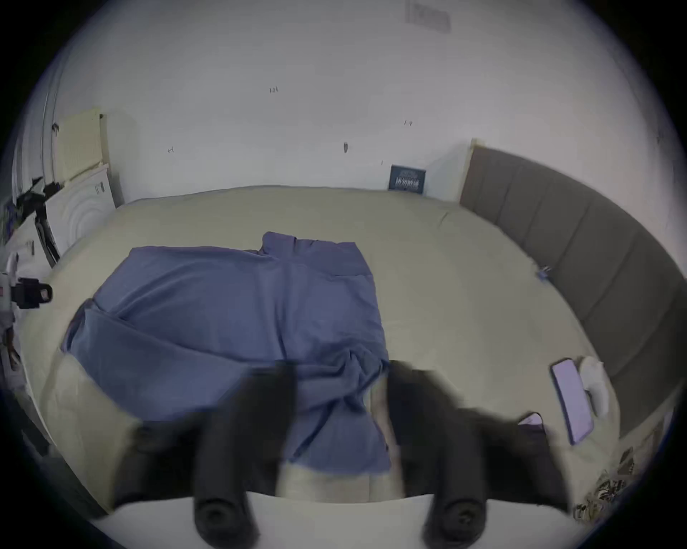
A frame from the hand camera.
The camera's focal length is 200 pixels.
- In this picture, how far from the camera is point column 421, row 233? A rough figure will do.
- It's 51 cm away.
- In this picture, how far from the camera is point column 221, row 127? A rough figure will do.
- It's 69 cm away.
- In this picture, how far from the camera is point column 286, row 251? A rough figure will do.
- It's 36 cm away.
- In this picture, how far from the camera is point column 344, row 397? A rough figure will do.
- It's 19 cm away.
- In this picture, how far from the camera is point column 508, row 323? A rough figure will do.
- It's 27 cm away.
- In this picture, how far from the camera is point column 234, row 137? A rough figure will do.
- It's 73 cm away.
